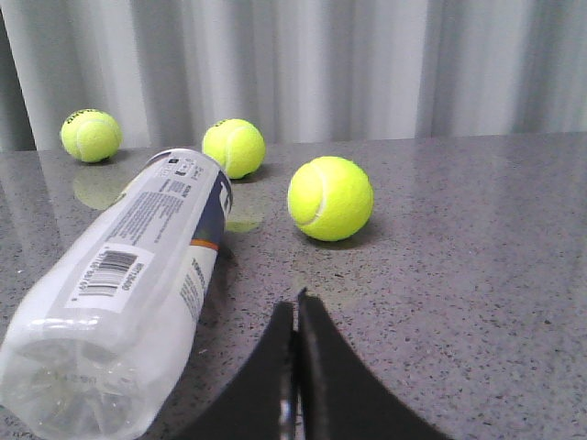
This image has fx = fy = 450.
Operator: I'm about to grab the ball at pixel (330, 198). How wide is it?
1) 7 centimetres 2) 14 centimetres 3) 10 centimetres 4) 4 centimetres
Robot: 1
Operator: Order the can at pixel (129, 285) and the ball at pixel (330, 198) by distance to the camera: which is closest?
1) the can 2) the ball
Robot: 1
